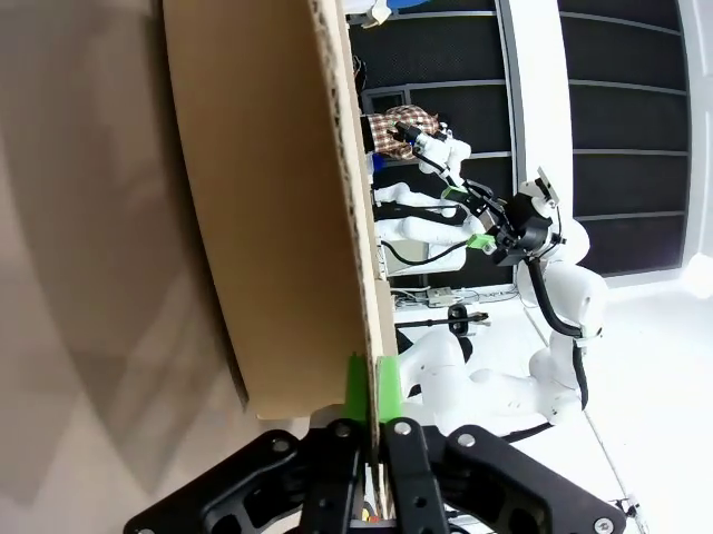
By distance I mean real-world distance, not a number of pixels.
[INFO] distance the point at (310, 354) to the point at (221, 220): 3.4 inches
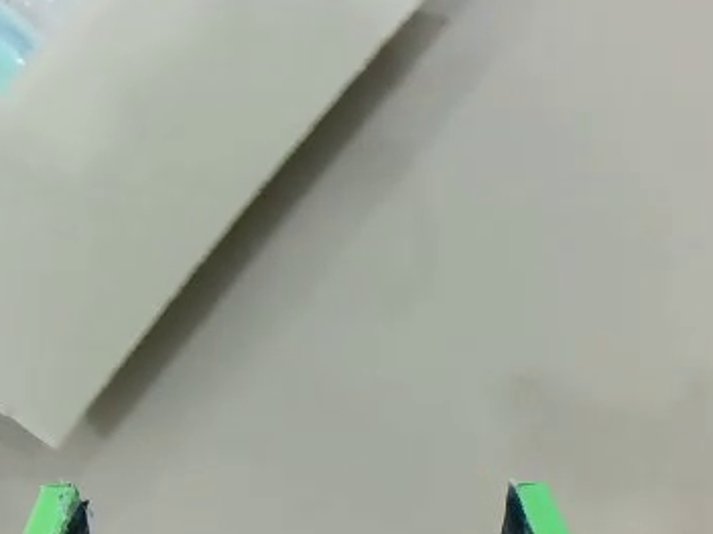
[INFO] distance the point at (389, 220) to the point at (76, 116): 6.6 inches
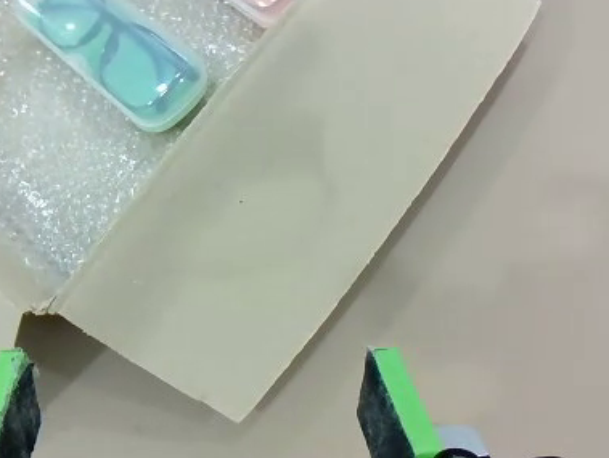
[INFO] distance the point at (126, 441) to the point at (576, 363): 11.7 inches
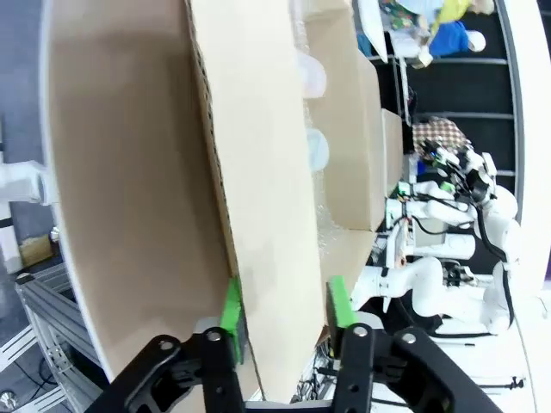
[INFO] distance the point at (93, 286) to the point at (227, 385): 5.8 inches
